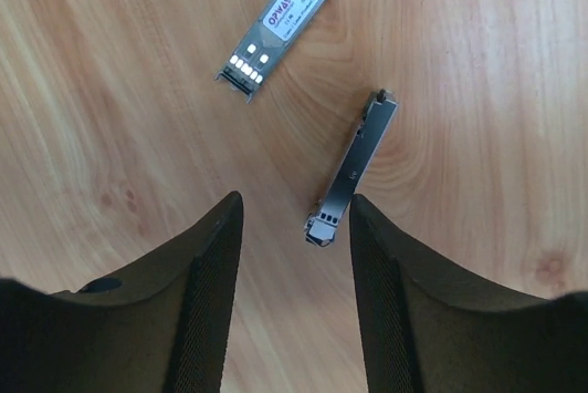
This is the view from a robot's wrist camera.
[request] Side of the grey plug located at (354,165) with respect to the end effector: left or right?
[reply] right
